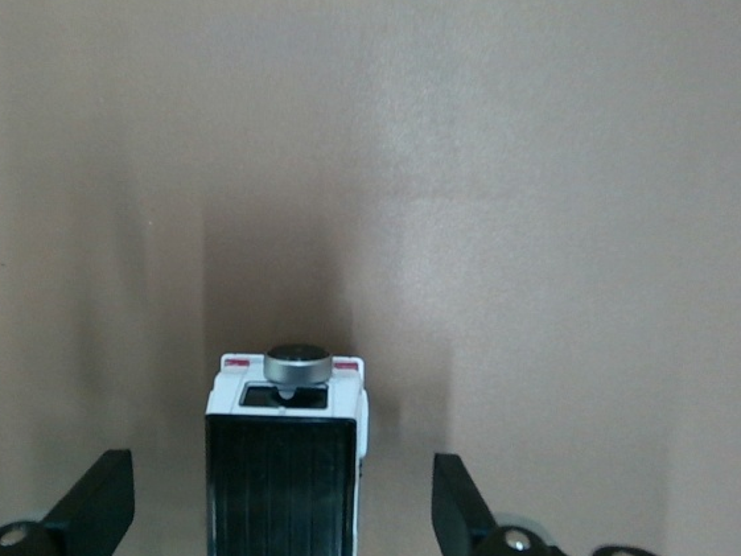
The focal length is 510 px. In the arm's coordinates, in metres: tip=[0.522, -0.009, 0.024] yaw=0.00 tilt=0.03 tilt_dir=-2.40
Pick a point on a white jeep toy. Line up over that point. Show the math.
White jeep toy: pixel (285, 478)
Spot straight below the gripper: (287, 466)
Error right in the picture: about 0.001 m
Error up in the picture: about 0.007 m (measured parallel to the ground, though from here the point appears below the landing spot)
Picture right, in the arm's axes = (cos(yaw), sin(yaw)) = (cos(0.00), sin(0.00)) = (1.000, 0.000)
Picture up, in the arm's axes = (-sin(yaw), cos(yaw)) = (0.000, 1.000)
Move = error right * picture right + error up * picture up = 0.001 * (1.000, 0.000) + 0.007 * (0.000, 1.000) = (0.001, 0.007) m
Goal = tip + move = (0.522, -0.009) + (0.001, 0.007) = (0.523, -0.002) m
Distance to move = sqrt(0.001^2 + 0.007^2) = 0.007 m
Lined up before moving (within 0.02 m)? 0.007 < 0.02, so yes
